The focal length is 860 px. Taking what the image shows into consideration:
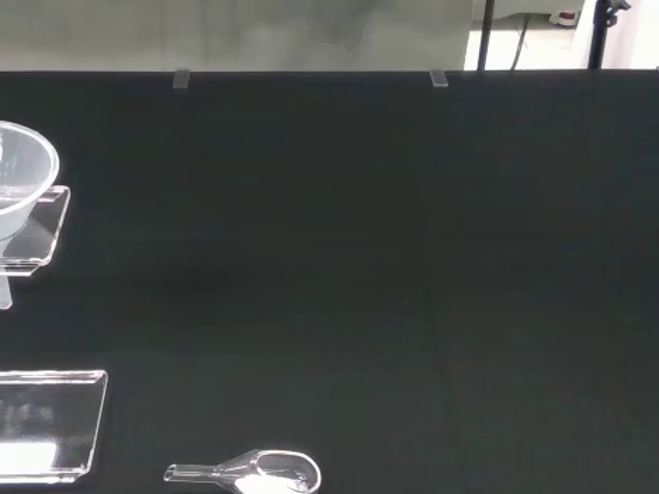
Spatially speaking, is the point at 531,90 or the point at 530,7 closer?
the point at 531,90

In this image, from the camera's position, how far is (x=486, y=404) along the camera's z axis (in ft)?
2.144

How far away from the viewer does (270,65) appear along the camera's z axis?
4.455ft

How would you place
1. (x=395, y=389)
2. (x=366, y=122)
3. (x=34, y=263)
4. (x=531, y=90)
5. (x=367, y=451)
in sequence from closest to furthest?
(x=34, y=263) < (x=367, y=451) < (x=395, y=389) < (x=366, y=122) < (x=531, y=90)

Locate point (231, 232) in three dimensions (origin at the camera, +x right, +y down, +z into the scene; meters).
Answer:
(-0.092, -0.014, 0.803)

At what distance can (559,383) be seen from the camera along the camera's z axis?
674 millimetres

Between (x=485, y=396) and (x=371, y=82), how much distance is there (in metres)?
0.501

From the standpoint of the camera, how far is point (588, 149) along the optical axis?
37.16 inches

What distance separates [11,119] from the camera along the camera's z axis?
0.940 metres

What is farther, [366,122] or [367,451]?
[366,122]

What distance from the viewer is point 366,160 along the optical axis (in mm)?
909

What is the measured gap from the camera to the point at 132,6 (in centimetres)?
128.0

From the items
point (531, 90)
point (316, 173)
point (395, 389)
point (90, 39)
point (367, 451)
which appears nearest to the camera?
point (367, 451)

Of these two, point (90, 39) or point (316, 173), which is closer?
point (316, 173)

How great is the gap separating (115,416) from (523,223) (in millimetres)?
428

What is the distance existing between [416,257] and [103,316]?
0.931 feet

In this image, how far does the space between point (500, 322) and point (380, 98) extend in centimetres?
38.0

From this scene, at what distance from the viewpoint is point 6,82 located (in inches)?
39.45

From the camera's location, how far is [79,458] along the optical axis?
0.593 meters

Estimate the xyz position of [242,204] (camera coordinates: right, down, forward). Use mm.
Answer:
(-85, -42, 837)

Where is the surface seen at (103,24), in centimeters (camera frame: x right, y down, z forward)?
(-34.1, -33.6, 129.5)

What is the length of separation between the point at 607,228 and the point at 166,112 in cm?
48.4

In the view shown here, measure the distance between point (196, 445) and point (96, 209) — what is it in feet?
1.004
